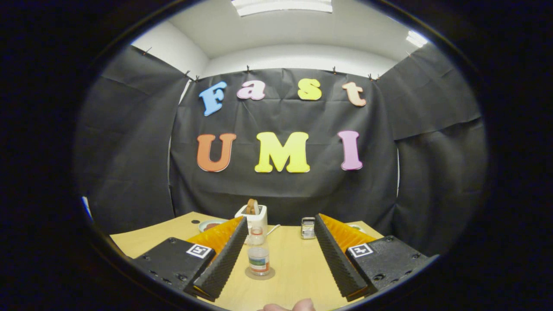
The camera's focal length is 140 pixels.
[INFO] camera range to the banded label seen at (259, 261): 27.0 centimeters.
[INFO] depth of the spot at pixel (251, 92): 105.1 centimeters.
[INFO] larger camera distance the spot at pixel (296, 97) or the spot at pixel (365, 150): The spot at pixel (296, 97).
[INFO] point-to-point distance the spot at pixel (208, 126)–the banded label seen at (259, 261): 111.1 centimeters.
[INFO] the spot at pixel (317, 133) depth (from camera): 91.3 centimeters.
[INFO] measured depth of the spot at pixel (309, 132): 92.1 centimeters.
